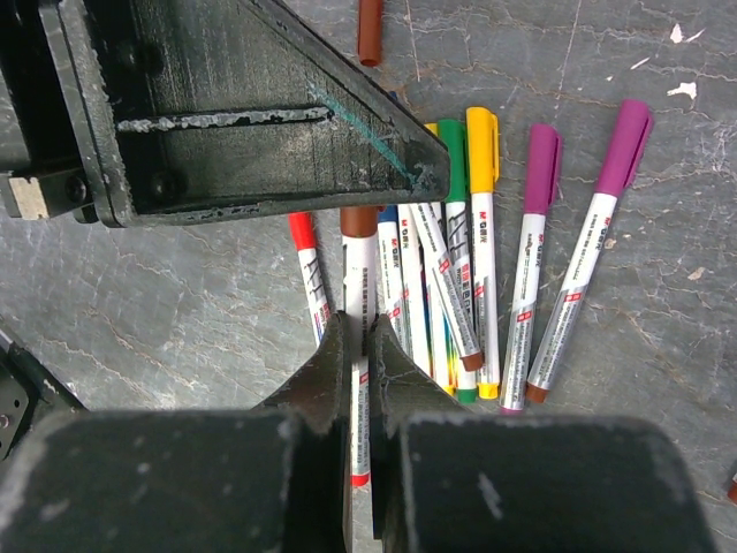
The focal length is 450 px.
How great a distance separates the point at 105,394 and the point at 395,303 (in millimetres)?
233

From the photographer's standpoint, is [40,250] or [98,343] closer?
[98,343]

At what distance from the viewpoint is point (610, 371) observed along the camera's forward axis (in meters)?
0.204

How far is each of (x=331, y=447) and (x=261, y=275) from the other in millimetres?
235

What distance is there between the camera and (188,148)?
0.371 ft

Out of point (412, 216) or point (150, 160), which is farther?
point (412, 216)

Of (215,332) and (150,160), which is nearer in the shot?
(150,160)

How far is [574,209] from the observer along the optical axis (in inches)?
8.25

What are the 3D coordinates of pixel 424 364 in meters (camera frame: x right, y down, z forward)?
(0.028, 0.043, 0.226)

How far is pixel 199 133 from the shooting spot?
4.38 inches

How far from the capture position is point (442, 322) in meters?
0.221

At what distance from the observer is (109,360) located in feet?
1.045

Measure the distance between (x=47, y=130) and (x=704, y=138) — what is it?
0.237 metres

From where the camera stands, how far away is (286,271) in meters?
0.265

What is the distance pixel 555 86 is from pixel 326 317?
0.163 m

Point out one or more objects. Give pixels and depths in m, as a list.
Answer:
- loose brown cap [369,30]: 0.236 m

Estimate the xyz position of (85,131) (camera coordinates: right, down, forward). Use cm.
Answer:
(-6.3, -3.3, 10.0)

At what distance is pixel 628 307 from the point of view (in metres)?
0.201
